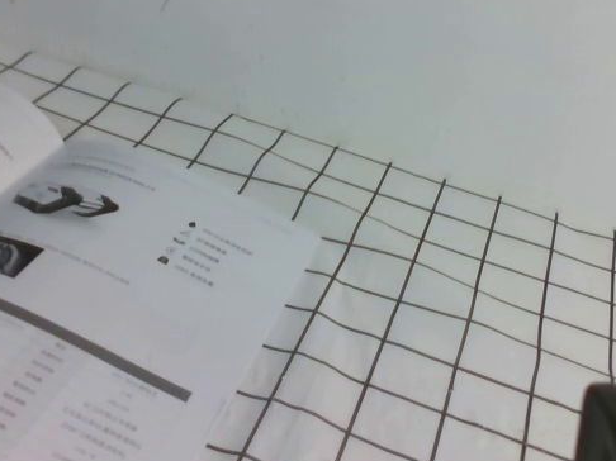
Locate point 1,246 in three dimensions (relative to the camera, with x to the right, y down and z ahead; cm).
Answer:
(-18.9, 1.0, 48.6)

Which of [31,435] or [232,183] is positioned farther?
[232,183]

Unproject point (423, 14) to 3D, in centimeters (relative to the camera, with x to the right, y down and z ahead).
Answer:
(8.5, -15.8, 56.3)

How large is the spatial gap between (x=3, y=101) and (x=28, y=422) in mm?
291

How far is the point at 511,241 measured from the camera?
59.7 centimetres

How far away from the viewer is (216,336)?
18.41 inches

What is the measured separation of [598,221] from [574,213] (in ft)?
0.065

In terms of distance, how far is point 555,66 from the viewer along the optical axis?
55.6 centimetres

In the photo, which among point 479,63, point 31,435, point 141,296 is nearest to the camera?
point 31,435

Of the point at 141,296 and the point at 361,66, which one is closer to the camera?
the point at 141,296

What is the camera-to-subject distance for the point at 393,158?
2.139 feet

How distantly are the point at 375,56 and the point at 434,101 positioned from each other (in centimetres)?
5.9

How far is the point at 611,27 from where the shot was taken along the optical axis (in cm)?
52.5

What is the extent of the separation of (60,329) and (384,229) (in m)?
0.250

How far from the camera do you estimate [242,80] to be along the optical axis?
651 mm

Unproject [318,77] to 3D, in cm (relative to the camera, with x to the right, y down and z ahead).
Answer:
(0.9, -12.5, 62.7)

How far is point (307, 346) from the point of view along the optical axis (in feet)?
1.559

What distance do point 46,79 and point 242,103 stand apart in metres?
0.169

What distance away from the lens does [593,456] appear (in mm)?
107

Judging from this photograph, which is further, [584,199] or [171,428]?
[584,199]

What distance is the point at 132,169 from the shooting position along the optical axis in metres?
0.579

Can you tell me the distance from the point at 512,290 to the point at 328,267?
0.442 ft

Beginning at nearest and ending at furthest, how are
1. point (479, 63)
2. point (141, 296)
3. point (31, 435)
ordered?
1. point (31, 435)
2. point (141, 296)
3. point (479, 63)
